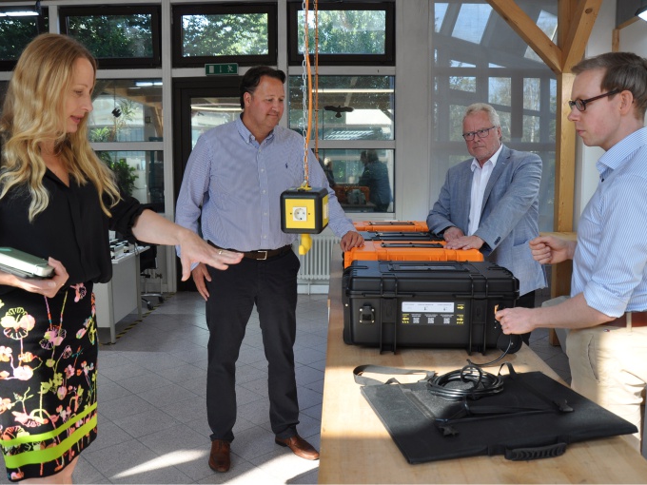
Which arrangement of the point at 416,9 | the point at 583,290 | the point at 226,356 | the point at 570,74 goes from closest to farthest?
the point at 583,290
the point at 226,356
the point at 570,74
the point at 416,9

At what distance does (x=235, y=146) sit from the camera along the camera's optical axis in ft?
9.83

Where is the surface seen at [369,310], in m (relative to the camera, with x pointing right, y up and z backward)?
(0.14, -0.20, -2.05)

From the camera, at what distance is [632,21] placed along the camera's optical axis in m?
4.98

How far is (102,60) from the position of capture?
7.45 meters

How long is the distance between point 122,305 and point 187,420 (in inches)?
87.5

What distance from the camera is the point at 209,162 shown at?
2.99 m

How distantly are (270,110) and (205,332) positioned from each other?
10.6ft

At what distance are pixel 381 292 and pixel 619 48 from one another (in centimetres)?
423

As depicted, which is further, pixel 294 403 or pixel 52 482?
pixel 294 403

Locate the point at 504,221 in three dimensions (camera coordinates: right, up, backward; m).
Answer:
(0.79, 0.09, -2.97)

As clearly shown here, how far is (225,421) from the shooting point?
121 inches

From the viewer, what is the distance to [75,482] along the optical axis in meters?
2.93

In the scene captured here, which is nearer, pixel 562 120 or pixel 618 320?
pixel 618 320

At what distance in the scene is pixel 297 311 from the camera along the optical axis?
6.43 m

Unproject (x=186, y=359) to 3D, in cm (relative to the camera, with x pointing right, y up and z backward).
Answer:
(-99, -85, -488)

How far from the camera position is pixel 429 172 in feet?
24.0

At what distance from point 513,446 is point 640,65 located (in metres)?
1.04

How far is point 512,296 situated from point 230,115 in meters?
5.89

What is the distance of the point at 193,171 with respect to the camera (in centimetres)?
299

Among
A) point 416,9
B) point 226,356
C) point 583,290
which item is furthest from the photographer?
point 416,9

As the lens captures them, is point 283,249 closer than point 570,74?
Yes

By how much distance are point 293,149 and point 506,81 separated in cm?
447
